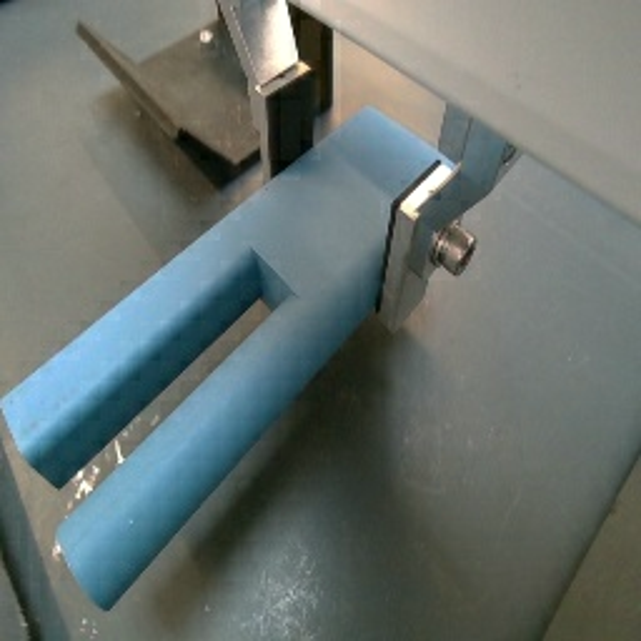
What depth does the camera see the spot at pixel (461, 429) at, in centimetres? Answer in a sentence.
It's roughly 15.4 cm from the lens.
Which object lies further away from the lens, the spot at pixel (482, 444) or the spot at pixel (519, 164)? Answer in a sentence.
I think the spot at pixel (519, 164).
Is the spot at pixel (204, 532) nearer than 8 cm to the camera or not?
nope
